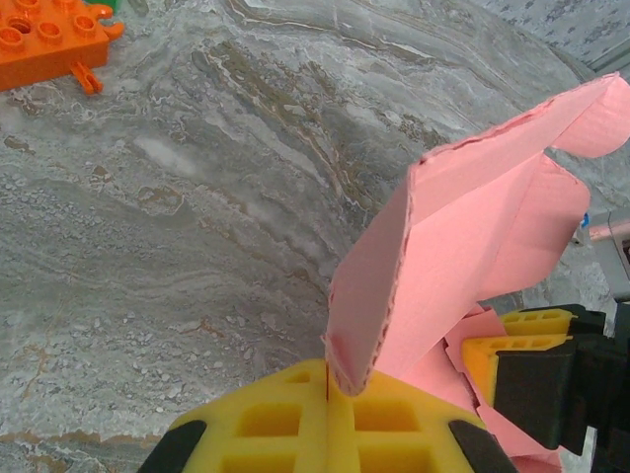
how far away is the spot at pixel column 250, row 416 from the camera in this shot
It's 0.070 metres away.
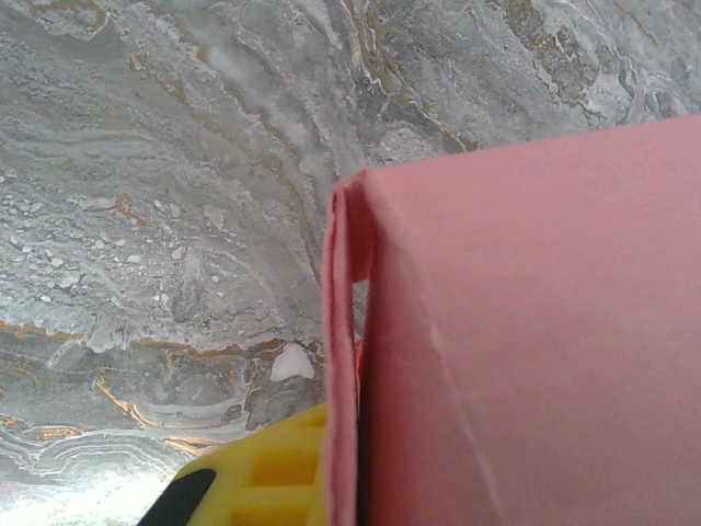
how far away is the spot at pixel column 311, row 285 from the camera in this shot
It's 0.203 metres away.
